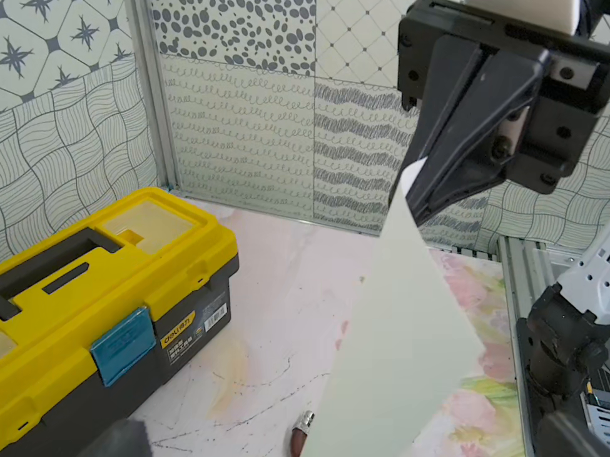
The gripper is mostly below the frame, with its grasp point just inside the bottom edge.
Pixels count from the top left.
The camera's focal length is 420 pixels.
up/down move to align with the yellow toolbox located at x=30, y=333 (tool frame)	down: 19.1 centimetres
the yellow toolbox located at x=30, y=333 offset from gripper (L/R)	left: 29.3 centimetres
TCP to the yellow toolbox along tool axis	23.9 centimetres
